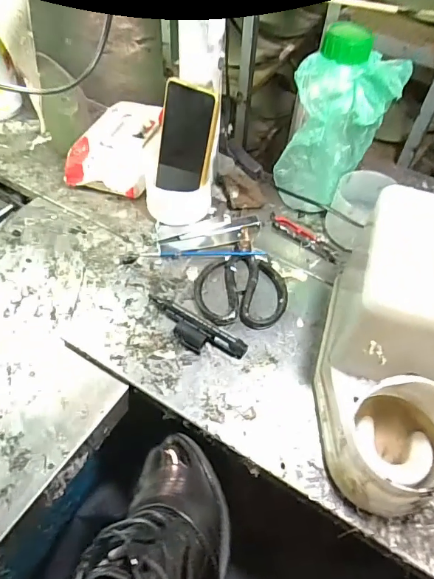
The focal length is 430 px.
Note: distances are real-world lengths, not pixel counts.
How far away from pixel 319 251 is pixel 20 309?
0.379 meters

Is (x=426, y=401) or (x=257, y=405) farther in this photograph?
(x=257, y=405)

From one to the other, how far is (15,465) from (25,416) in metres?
0.046

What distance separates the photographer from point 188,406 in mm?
427

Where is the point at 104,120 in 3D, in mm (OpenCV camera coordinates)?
(-171, -256, 655)

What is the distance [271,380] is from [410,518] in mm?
169

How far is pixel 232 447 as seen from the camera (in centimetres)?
40.8

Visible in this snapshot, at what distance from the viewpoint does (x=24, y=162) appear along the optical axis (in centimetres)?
67.2

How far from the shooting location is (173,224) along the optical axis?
1.936ft

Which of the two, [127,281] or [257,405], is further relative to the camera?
[127,281]

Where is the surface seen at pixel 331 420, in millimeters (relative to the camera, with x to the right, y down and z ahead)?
(107, 122, 402)

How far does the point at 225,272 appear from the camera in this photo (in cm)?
53.3

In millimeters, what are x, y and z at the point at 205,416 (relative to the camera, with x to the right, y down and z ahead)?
(-11, 124, 422)

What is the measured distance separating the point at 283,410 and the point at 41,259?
348 millimetres

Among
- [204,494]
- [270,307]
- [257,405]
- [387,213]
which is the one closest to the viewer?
[204,494]

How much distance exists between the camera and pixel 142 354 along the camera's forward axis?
460 millimetres

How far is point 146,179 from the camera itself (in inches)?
23.31

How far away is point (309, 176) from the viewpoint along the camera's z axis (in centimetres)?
56.1

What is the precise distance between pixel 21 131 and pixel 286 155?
0.459m

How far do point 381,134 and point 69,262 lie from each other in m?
0.776

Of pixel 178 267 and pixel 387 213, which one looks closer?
pixel 387 213

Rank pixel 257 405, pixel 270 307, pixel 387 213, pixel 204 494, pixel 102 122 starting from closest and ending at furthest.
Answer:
pixel 204 494, pixel 387 213, pixel 257 405, pixel 270 307, pixel 102 122

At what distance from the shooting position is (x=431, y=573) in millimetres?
356
